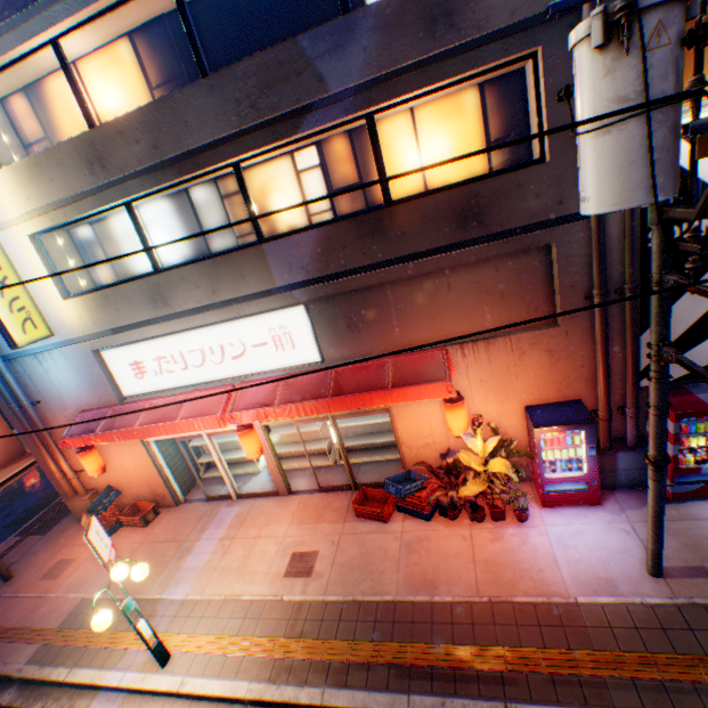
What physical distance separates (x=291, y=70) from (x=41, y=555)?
14.6m

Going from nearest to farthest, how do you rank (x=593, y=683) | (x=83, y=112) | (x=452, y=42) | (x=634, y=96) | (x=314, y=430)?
1. (x=634, y=96)
2. (x=593, y=683)
3. (x=452, y=42)
4. (x=83, y=112)
5. (x=314, y=430)

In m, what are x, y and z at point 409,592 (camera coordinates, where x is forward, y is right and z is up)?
(6.92, 1.07, -4.56)

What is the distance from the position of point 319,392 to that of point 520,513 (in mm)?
4936

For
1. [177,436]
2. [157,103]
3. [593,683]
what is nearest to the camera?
[593,683]

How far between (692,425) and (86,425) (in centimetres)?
1412

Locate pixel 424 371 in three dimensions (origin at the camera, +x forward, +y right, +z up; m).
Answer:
(7.51, 1.46, -0.36)

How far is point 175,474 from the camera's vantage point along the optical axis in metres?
11.6

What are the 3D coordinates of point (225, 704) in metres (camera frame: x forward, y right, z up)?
(6.18, -2.19, -5.98)

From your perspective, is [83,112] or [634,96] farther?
[83,112]

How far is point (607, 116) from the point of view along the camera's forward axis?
263 cm

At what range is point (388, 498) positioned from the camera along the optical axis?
9.18 metres

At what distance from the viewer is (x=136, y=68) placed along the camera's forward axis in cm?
786

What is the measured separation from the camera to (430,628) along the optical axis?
6224mm

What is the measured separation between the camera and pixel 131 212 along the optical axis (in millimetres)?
8221

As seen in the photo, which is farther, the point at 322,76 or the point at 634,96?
the point at 322,76

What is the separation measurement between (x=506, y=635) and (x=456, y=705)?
1282 mm

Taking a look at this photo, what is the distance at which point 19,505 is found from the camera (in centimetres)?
1480

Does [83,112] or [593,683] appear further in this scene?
[83,112]

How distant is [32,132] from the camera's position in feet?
29.0

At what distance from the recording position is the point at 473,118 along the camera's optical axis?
7021mm

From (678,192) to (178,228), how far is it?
10080 millimetres

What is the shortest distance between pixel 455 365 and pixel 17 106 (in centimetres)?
1176
